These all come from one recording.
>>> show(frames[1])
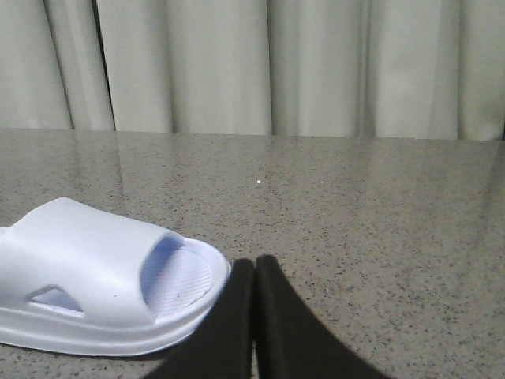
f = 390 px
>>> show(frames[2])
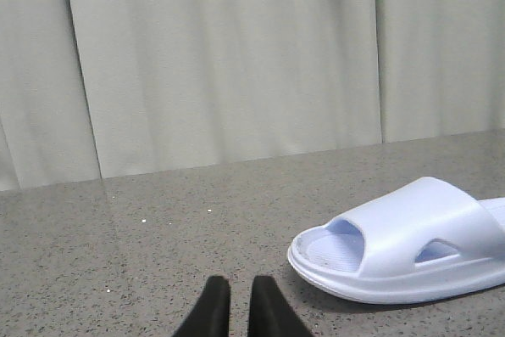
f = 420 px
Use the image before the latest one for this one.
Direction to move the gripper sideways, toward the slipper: left.
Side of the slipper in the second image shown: right.
